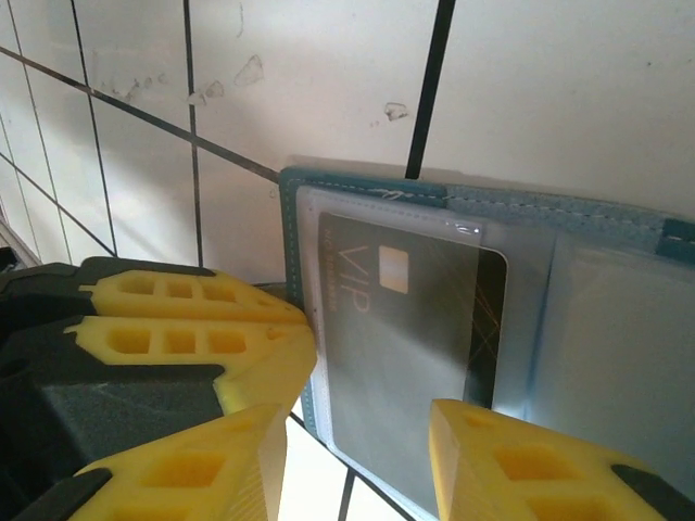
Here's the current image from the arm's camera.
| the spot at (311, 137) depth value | 12.4 centimetres |
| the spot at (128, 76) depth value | 18.6 centimetres |
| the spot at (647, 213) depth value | 7.4 centimetres |
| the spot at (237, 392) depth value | 10.4 centimetres |
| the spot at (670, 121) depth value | 6.9 centimetres |
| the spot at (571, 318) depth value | 8.3 centimetres |
